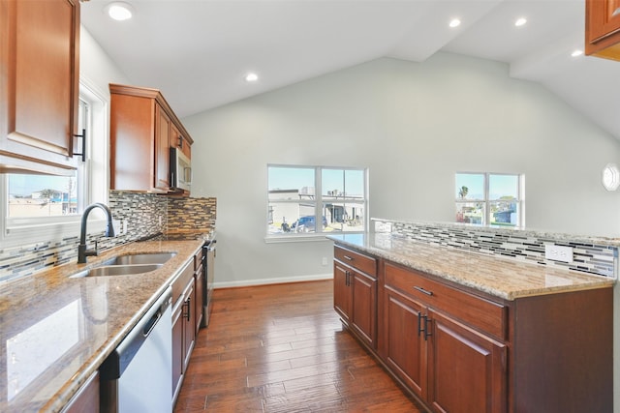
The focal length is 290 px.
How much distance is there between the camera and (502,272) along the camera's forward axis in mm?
1454

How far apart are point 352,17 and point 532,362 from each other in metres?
3.24

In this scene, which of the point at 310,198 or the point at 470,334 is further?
the point at 310,198

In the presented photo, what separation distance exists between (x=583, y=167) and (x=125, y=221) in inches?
327

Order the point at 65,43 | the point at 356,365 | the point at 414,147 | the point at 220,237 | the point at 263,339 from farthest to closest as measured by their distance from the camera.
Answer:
the point at 414,147 > the point at 220,237 > the point at 263,339 > the point at 356,365 > the point at 65,43

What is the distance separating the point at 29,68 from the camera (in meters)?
0.94

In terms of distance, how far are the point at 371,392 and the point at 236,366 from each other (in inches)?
40.8

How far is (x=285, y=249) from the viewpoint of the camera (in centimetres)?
449

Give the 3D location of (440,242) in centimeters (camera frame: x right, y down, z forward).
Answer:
(106, 29, 234)

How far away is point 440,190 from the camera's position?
520 cm

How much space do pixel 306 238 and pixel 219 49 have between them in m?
2.86

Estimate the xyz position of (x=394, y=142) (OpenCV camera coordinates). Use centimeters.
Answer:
(146, -110, 496)

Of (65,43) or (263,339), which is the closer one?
(65,43)

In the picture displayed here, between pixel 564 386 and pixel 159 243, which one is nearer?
pixel 564 386

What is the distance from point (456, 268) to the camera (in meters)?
1.55

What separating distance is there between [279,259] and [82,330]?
365 cm

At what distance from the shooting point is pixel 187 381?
205 cm

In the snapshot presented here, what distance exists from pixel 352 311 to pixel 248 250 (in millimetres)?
2221

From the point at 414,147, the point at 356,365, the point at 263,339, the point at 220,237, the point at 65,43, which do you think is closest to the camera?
the point at 65,43

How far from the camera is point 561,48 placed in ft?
15.5

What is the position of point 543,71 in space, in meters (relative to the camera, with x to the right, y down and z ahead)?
(4.39, -2.55, 5.40)

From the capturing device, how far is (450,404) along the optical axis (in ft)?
4.66

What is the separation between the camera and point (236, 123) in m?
4.30
